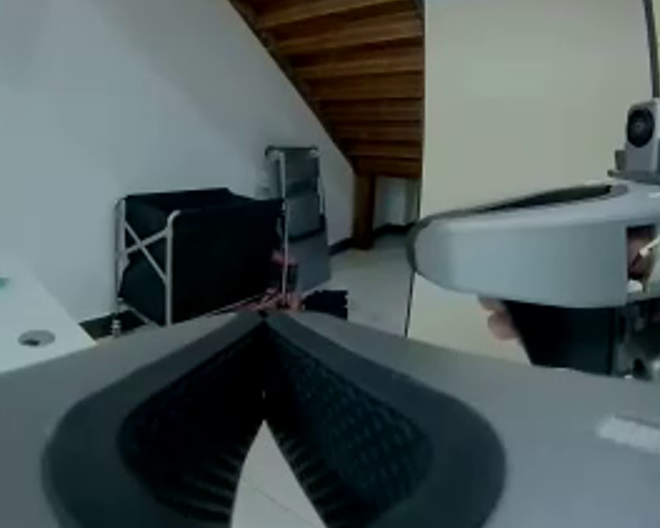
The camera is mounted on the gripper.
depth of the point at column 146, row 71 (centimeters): 168
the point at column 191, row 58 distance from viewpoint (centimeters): 189
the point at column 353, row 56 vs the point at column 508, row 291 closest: point at column 508, row 291
